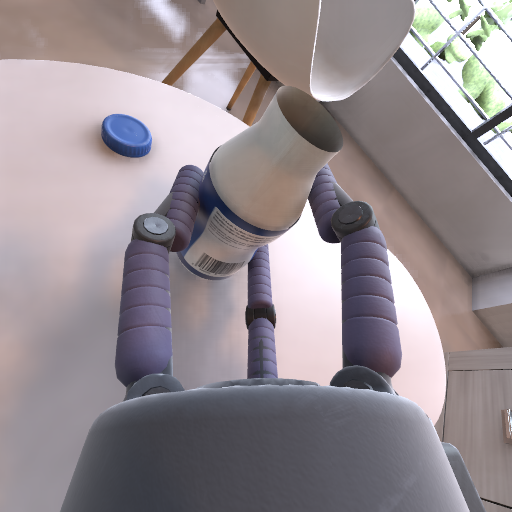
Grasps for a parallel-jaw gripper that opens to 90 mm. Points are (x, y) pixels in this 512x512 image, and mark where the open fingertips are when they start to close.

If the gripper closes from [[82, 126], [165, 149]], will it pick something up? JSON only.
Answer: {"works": true}

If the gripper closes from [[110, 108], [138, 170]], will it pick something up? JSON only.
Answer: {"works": true}

